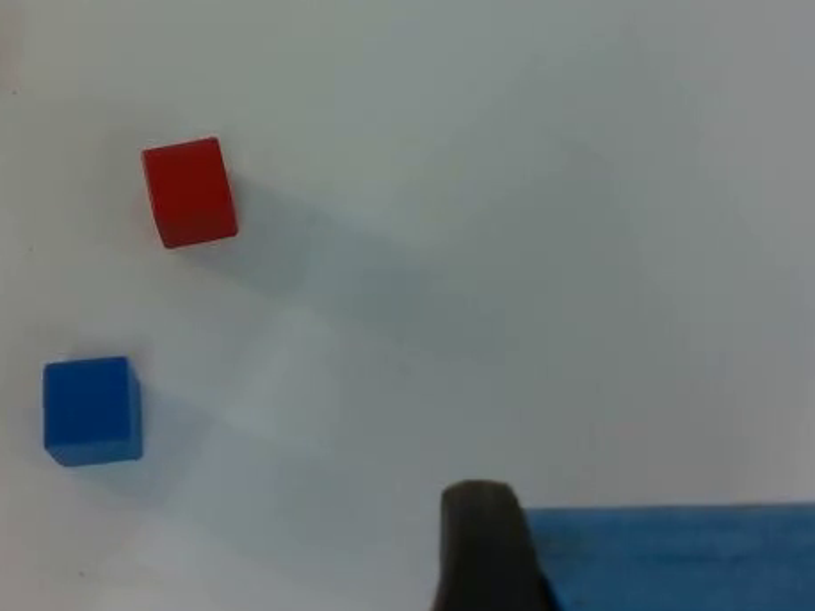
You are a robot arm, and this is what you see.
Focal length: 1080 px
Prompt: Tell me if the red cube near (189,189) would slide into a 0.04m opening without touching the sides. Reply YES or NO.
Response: YES

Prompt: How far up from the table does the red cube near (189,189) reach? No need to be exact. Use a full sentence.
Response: In this pose, the height of the red cube near (189,189) is 0.03m.

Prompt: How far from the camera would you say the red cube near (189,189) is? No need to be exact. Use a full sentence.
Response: As far as I can tell, the red cube near (189,189) is 0.40m from the camera.

